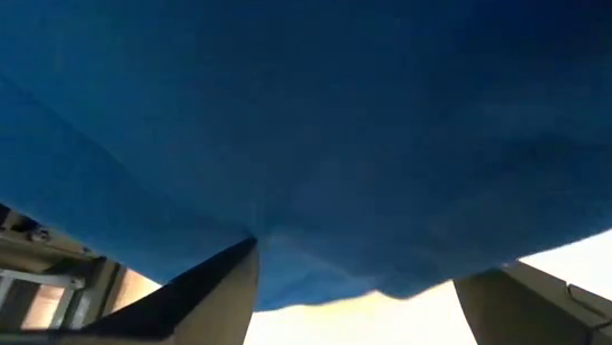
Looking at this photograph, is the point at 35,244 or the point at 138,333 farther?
the point at 35,244

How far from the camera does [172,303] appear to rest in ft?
0.214

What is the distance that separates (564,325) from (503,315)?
0.018 meters

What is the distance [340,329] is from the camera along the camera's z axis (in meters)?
0.191

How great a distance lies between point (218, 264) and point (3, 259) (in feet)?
0.490

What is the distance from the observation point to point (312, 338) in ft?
0.627

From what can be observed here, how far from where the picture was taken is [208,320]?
2.75 inches

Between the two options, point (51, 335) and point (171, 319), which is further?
point (171, 319)

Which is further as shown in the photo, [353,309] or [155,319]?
[353,309]

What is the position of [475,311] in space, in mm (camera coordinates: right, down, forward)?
(43, 35, 89)

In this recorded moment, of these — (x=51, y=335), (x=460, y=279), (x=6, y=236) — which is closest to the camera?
(x=51, y=335)

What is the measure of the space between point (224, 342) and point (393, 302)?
0.442 feet

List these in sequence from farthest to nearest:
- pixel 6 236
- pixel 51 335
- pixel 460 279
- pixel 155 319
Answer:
pixel 6 236 > pixel 460 279 > pixel 155 319 > pixel 51 335

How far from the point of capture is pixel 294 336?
0.193 metres

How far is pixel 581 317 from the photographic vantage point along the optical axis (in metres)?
0.058

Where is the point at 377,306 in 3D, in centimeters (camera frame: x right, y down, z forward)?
(3.9, 7.2, 19.2)

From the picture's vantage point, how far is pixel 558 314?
6.1 cm

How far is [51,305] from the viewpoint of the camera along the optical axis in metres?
0.219

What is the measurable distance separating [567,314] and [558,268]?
154 mm

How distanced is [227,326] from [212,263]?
0.047 ft

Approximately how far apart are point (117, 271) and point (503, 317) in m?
0.213

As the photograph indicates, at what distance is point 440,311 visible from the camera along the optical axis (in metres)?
0.185

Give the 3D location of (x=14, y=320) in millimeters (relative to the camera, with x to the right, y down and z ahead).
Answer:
(-169, 86, 214)
